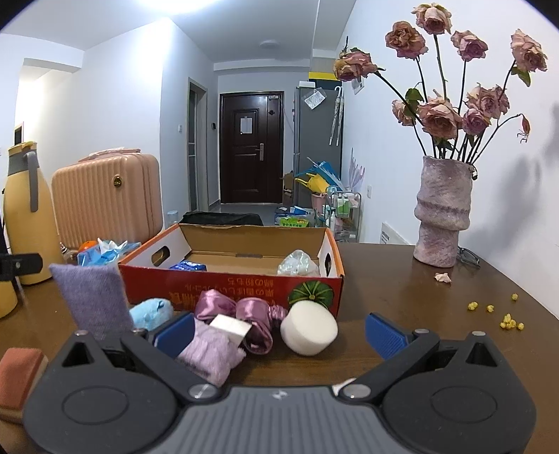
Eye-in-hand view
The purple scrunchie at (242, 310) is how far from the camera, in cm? Roughly 26.1 cm from the viewpoint.
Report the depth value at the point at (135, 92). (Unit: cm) I'd say 236.4 cm.
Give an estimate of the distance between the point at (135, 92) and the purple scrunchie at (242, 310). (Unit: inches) About 122.2 in.
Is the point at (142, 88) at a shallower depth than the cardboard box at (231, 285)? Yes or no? No.
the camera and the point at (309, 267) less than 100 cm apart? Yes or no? Yes.
